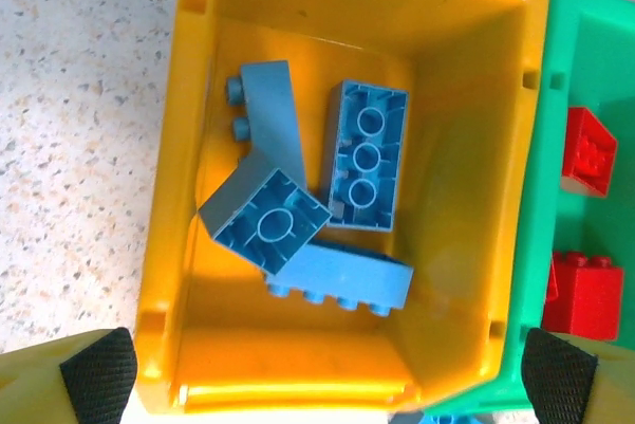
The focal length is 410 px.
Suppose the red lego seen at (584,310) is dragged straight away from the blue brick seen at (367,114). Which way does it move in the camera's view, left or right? Right
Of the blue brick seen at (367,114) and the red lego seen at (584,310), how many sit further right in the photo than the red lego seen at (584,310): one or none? None
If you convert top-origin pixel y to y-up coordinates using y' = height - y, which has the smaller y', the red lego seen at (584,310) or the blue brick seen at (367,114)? The red lego
